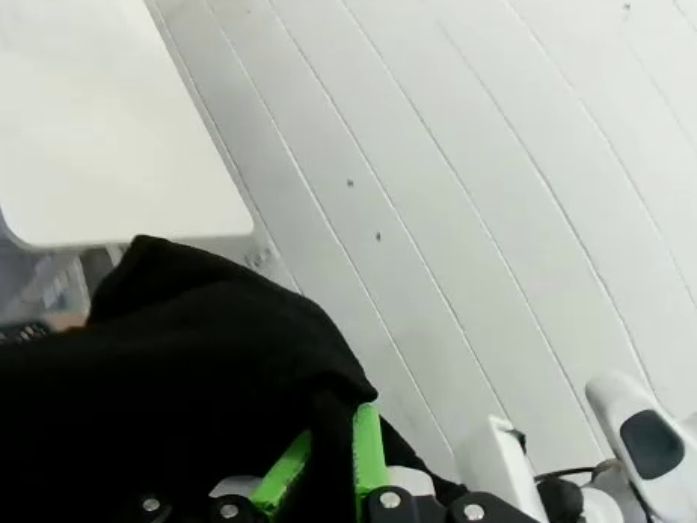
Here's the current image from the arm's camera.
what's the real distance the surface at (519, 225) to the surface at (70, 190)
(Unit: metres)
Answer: Roughly 1.10 meters
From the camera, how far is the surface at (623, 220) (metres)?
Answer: Roughly 1.30 meters
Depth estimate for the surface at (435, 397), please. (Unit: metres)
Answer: Roughly 1.55 meters
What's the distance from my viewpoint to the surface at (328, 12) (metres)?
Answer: Roughly 1.58 meters
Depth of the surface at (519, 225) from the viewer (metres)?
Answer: Roughly 1.42 meters
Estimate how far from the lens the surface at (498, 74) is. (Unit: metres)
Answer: Roughly 1.40 meters
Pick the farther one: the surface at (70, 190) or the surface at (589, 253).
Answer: The surface at (589, 253)
